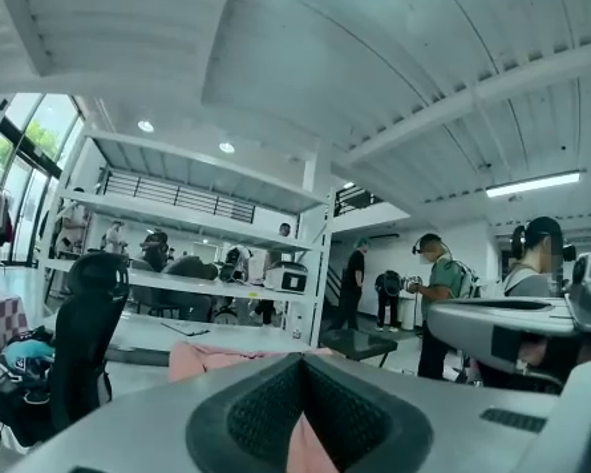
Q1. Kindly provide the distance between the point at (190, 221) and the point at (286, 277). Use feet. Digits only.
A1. 2.7

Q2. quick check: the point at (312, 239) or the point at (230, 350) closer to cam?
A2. point at (230, 350)

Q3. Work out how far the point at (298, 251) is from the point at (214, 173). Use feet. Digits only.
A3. 3.4

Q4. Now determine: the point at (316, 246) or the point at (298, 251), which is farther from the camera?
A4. point at (298, 251)

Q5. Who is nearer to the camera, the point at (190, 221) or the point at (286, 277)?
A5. point at (190, 221)

